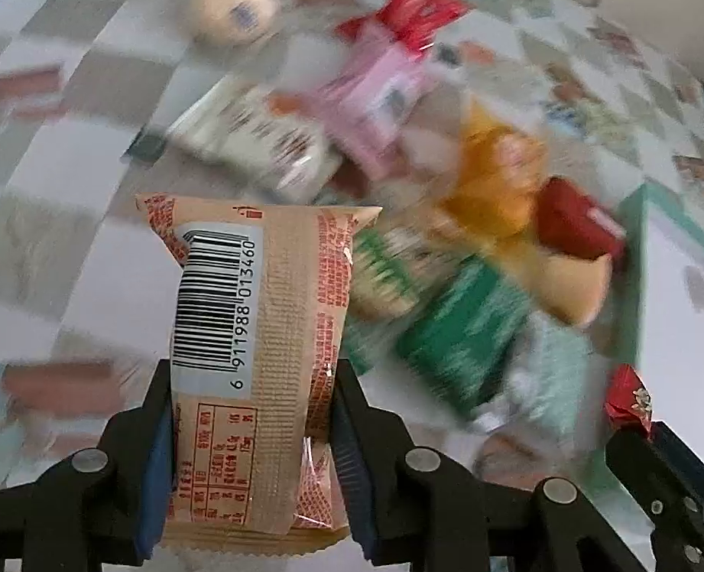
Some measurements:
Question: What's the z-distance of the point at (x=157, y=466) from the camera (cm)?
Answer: 7.6 cm.

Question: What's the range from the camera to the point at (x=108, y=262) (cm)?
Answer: 20.8 cm.

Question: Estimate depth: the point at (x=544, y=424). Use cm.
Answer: 21.8 cm.

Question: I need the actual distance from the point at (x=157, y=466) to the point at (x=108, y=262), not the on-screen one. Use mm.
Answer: 163 mm.

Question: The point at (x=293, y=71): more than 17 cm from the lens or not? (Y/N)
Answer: Y.

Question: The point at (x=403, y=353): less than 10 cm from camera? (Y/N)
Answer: N.

